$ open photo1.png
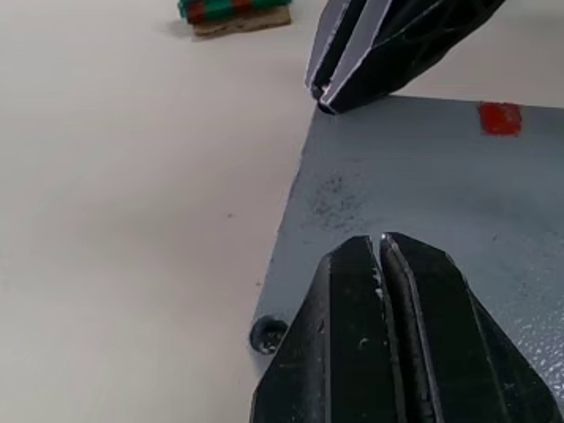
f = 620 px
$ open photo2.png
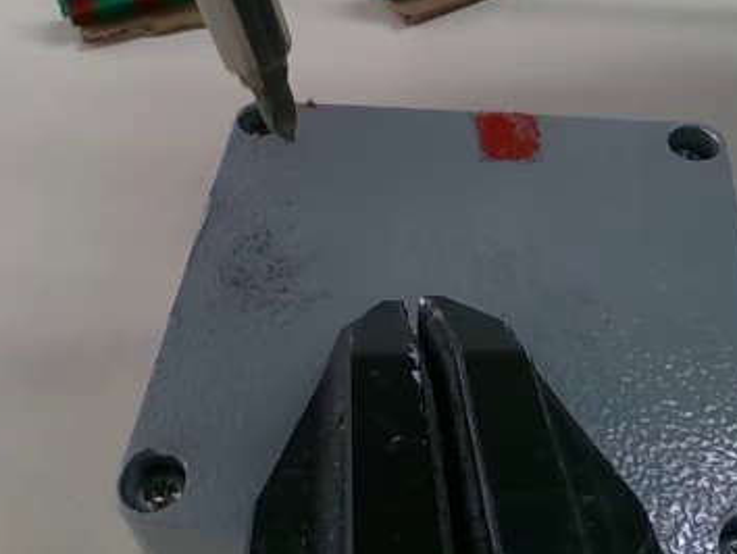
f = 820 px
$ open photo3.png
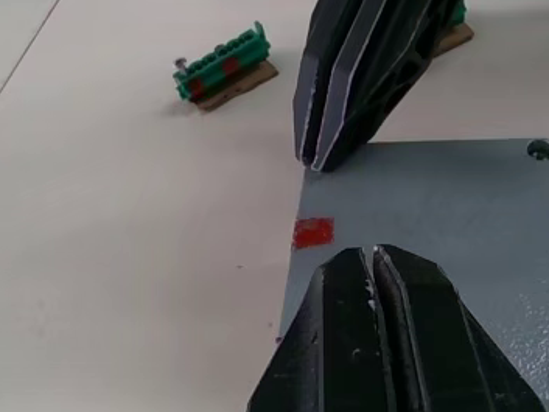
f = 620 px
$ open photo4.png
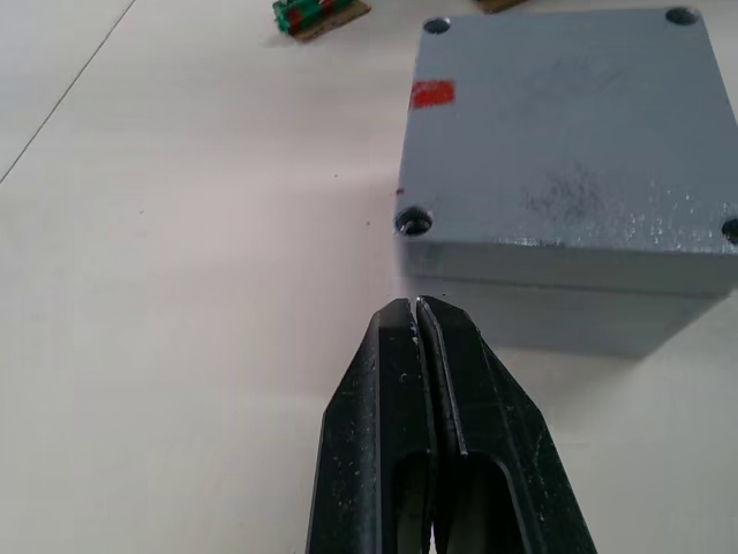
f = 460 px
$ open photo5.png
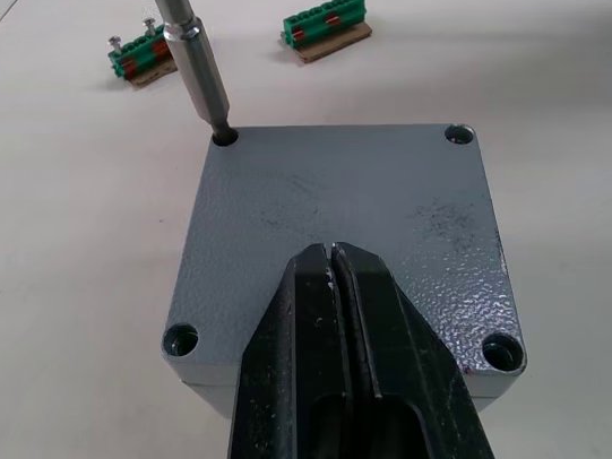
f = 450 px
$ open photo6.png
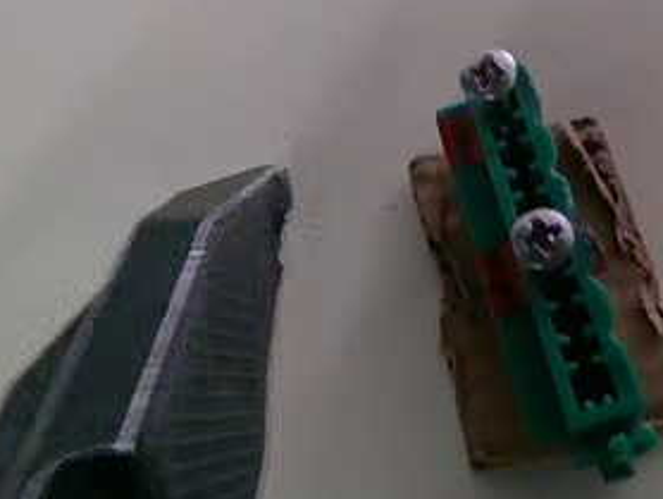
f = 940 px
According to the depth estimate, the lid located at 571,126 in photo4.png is 105 mm from the camera.
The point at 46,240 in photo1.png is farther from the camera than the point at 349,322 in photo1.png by 143 mm.
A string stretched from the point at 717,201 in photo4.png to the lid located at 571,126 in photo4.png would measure 34 mm.
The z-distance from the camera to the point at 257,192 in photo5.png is 120 mm.
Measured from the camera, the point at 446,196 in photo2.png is 120 mm away.
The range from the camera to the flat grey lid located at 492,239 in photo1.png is 125 mm.
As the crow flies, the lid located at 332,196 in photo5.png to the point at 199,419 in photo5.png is 85 mm.
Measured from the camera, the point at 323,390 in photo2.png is 87 mm away.
